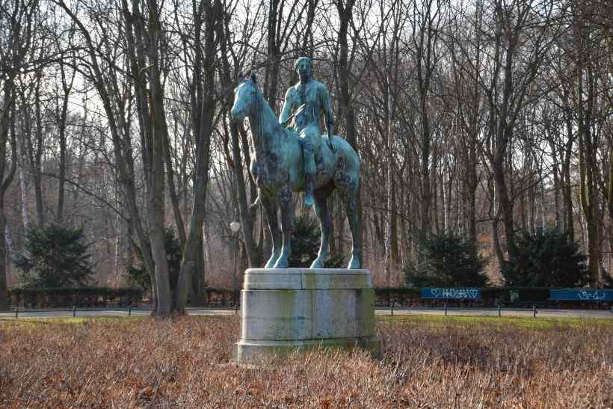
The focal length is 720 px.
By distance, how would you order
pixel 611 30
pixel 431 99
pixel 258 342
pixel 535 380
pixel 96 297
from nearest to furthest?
pixel 535 380 < pixel 258 342 < pixel 611 30 < pixel 96 297 < pixel 431 99

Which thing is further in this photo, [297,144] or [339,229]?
[339,229]

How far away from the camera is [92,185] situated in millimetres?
56844

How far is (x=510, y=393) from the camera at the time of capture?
768 centimetres

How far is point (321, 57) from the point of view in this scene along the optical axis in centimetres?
3128

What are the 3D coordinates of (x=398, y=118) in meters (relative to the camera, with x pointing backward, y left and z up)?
(-32.41, -4.18, 3.89)

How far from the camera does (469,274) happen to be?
30.6 m

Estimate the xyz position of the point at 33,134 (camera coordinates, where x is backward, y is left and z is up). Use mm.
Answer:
(-42875, 16362, 4208)

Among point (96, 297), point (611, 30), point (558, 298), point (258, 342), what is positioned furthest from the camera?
point (96, 297)

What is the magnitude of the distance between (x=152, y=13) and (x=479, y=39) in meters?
11.7

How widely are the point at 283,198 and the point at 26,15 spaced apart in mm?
19000

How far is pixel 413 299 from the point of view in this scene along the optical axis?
30.7m

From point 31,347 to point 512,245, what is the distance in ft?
73.4

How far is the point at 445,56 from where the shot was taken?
39219 millimetres

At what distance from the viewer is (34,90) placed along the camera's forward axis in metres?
30.8

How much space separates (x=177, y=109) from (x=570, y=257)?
840 inches

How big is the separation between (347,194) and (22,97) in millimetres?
19955

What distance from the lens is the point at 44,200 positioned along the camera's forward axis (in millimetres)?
53000

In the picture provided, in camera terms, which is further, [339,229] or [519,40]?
[339,229]

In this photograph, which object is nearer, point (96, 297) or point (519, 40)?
point (519, 40)

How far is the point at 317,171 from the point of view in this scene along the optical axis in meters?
11.8

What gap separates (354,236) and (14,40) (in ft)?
58.9

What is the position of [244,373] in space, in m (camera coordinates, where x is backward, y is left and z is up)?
(-9.23, 0.80, -2.18)
